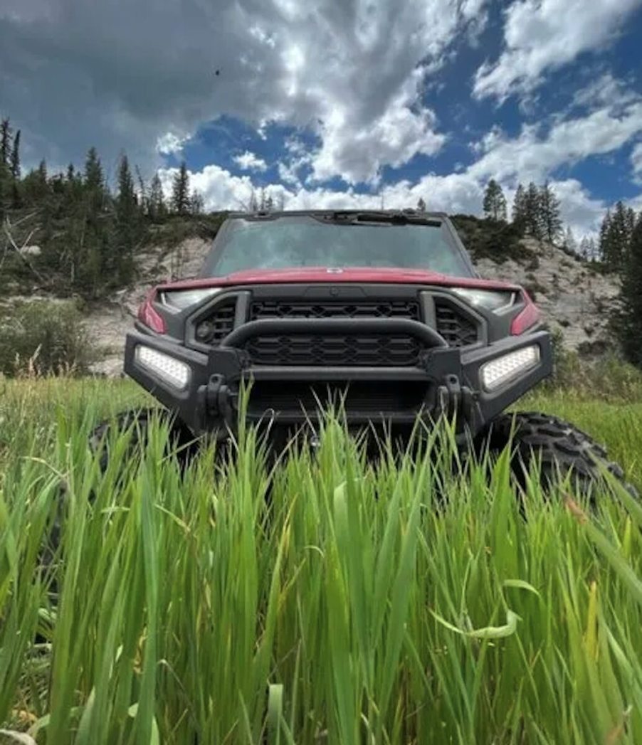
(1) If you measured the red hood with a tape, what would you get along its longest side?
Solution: around 1.30 m
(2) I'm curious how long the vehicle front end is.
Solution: around 1.46 m
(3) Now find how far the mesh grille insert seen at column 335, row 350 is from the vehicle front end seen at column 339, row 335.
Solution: around 0.06 m
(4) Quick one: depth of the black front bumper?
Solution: around 3.40 m
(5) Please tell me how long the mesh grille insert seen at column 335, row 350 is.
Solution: around 0.61 m
